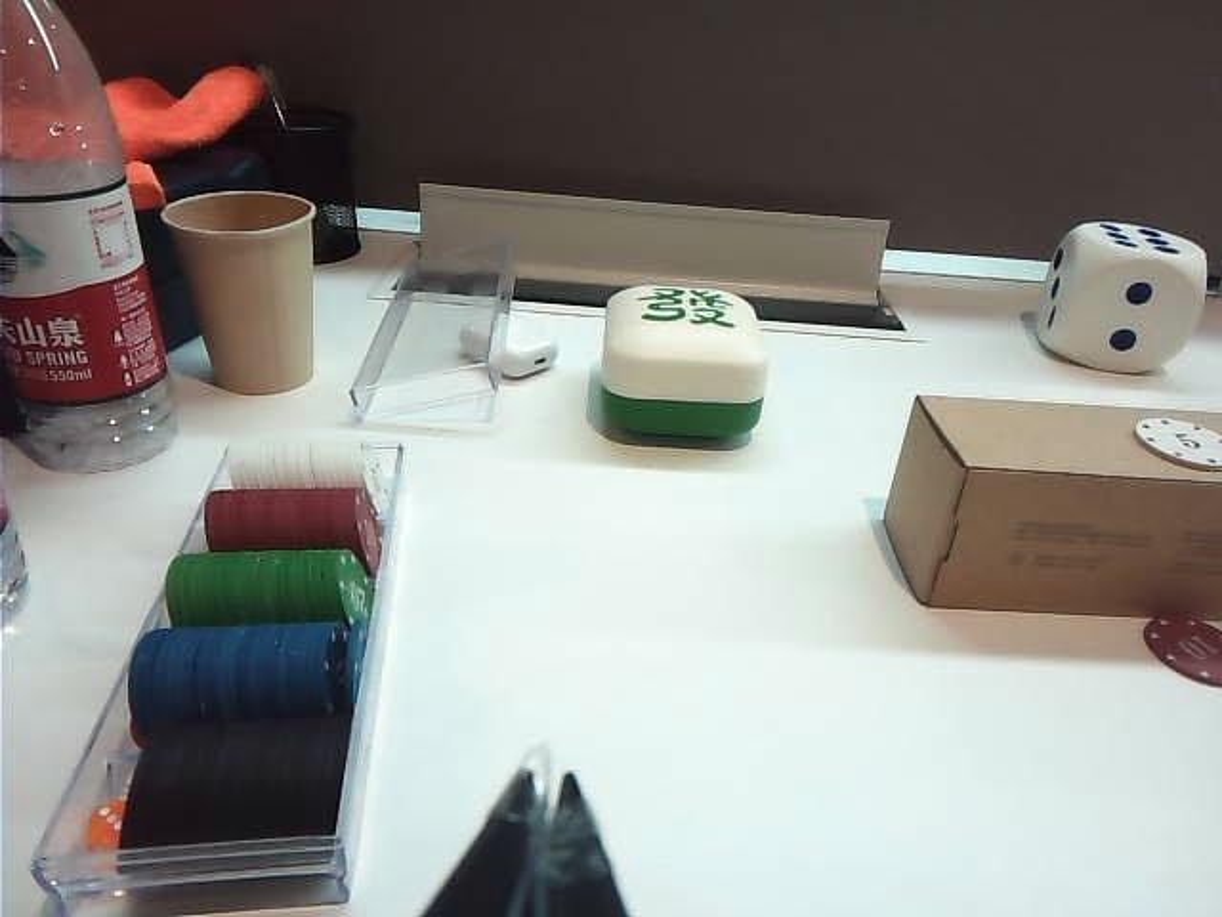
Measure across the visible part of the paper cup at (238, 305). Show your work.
Actual size ≈ 10.8 cm
Opposite edges: (238, 191), (238, 392)
Apparent size = 392 − 191 = 201 px
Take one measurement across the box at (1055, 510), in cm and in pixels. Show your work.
Actual size ≈ 8.9 cm
Opposite edges: (1050, 612), (1061, 404)
Apparent size = √((1061 − 1050)² + (612 − 404)²) = 208 px
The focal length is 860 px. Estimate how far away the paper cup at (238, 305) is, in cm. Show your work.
Distance = focal length × actual size ÷ apparent size = 860 × 10.8 ÷ 201 = 46.2 cm
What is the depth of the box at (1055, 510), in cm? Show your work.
Distance = focal length × actual size ÷ apparent size = 860 × 8.9 ÷ 208 = 36.8 cm
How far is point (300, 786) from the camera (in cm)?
22.7
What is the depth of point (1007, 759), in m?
0.293
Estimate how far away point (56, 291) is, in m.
0.360
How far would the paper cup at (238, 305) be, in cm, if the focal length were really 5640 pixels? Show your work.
Distance = focal length × actual size ÷ apparent size = 5640 × 10.8 ÷ 201 = 303.0 cm
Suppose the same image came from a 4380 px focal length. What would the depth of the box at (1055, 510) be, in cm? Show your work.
Distance = focal length × actual size ÷ apparent size = 4380 × 8.9 ÷ 208 = 187.4 cm
